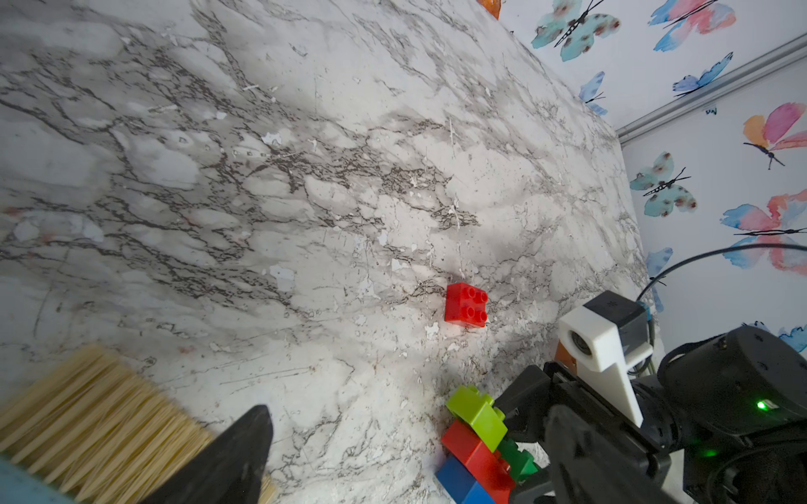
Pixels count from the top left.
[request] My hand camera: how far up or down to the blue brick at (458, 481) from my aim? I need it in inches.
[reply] 5.4 down
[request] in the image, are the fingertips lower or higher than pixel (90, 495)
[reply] higher
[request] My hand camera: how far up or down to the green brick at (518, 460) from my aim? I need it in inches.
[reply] 5.3 down
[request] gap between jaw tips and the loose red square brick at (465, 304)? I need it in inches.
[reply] 6.1
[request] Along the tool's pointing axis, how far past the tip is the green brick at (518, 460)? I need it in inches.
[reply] 2.5
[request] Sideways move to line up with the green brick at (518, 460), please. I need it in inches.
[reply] 3.3 right
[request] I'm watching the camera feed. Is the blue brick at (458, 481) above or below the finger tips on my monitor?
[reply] below
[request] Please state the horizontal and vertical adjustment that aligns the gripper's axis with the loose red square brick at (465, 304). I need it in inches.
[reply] 2.0 right; 2.2 down
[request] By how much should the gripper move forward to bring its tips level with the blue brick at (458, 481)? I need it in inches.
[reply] 2.0
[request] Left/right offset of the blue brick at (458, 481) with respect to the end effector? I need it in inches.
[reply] 1.4 right
